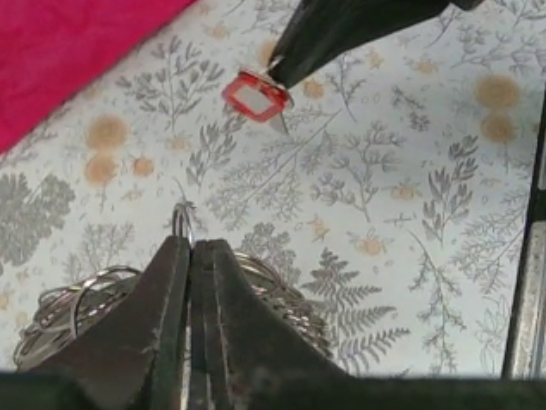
How much distance separates the camera from the spot at <147, 326>?
Options: 0.058 meters | 0.091 meters
-> 0.091 meters
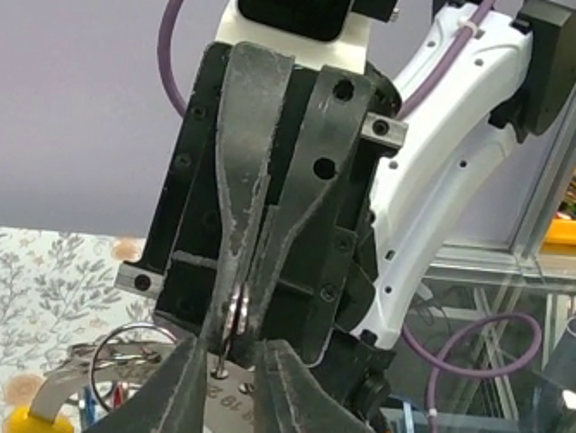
How much distance separates the camera from the spot at <400, 47>?
Options: 2.184 meters | 1.260 meters | 0.727 meters
-> 0.727 meters
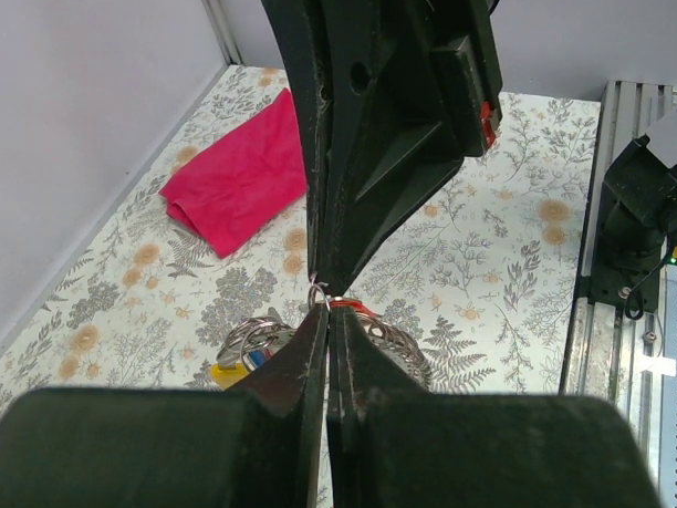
How much distance separates the camera from the spot at <83, 296>?
Options: 0.636 meters | 0.900 meters | 0.450 meters | 1.274 meters
-> 0.636 meters
